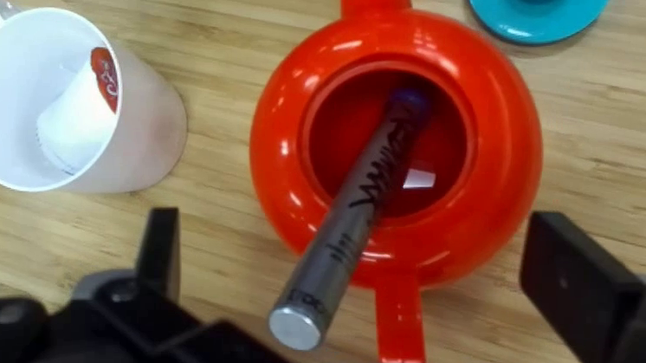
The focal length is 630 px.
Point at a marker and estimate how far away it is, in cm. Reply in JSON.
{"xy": [308, 303], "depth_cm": 15.5}
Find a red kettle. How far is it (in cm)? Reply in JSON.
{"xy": [393, 45], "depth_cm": 21.1}
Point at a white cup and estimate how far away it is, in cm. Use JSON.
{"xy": [27, 71], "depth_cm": 27.4}
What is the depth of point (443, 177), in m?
0.24
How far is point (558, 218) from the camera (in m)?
0.15
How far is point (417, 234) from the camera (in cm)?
20.3
